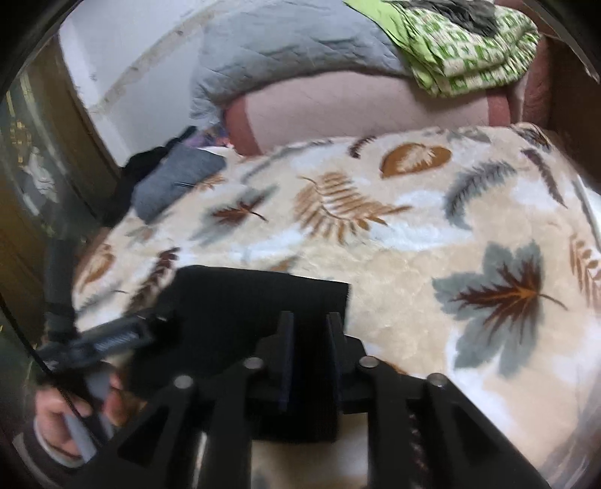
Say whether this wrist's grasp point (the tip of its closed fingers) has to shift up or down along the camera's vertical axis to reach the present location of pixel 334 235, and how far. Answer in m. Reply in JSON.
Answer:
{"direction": "up", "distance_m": 0.064}

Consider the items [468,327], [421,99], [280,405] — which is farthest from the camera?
[421,99]

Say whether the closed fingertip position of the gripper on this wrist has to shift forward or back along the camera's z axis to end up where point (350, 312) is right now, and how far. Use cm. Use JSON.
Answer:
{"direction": "forward", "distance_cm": 7.2}

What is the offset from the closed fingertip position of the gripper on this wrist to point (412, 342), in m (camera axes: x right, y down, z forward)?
(0.085, 0.031, 0.037)

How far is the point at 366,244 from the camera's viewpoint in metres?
0.243

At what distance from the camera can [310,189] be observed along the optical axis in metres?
0.346

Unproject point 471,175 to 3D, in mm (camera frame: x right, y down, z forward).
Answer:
(252, -128, 270)

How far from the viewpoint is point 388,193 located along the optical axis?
29.2 cm

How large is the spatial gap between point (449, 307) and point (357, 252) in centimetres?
10.9

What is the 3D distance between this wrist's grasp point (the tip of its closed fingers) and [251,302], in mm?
64

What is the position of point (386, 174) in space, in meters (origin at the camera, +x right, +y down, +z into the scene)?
(0.123, -0.130, 0.324)

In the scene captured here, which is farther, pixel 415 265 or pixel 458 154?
pixel 458 154

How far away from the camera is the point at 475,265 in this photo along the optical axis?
188 millimetres

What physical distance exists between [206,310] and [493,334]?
250 millimetres

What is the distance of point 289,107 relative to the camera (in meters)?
0.481

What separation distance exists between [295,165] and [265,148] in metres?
0.204

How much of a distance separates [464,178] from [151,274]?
51.9cm

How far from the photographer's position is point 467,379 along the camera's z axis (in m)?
0.129

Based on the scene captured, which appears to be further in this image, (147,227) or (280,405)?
(147,227)

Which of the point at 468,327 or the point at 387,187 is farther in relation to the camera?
the point at 387,187

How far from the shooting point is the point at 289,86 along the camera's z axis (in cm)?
45.8

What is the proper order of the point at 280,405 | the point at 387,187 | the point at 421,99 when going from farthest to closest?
the point at 421,99
the point at 387,187
the point at 280,405

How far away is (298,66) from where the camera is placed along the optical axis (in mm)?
409

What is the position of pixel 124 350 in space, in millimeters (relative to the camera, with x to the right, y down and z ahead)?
(-133, 66, 121)

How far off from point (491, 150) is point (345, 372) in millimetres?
468

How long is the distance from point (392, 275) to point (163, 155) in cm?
84.2

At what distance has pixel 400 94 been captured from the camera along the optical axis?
1.314ft
